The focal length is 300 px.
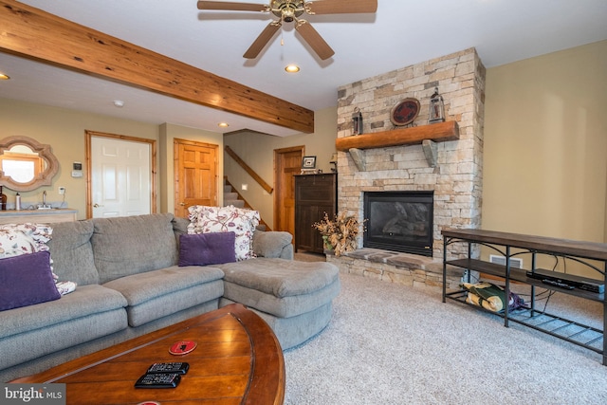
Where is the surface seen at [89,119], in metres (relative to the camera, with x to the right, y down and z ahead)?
(-3.48, -1.36, 4.82)

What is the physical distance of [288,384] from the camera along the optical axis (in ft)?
5.49

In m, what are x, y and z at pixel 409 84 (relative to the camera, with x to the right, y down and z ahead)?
(1.33, -1.48, 3.72)

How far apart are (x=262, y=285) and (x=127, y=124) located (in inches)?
182

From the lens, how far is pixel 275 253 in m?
3.01

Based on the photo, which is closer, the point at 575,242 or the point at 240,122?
the point at 575,242

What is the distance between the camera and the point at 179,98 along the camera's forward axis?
3547 millimetres

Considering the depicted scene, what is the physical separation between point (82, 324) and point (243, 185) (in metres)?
5.50

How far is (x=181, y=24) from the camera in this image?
271 centimetres

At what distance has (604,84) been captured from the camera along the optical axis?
3033mm

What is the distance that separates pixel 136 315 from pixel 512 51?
4417 mm

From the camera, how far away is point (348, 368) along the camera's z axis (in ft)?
5.99

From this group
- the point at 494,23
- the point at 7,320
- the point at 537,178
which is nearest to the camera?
the point at 7,320

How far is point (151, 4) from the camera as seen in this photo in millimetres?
2432

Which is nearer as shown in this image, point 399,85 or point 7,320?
point 7,320

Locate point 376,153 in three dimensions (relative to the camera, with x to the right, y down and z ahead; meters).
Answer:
(1.00, -0.68, 4.07)

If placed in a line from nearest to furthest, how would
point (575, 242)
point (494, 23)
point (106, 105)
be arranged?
point (575, 242), point (494, 23), point (106, 105)

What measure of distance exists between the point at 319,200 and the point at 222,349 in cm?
374

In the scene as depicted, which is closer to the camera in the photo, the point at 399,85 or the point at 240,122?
the point at 399,85

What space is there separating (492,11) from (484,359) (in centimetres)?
283

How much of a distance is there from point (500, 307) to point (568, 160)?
196cm

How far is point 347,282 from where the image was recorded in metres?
3.62

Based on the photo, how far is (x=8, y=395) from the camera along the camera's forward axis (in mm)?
958
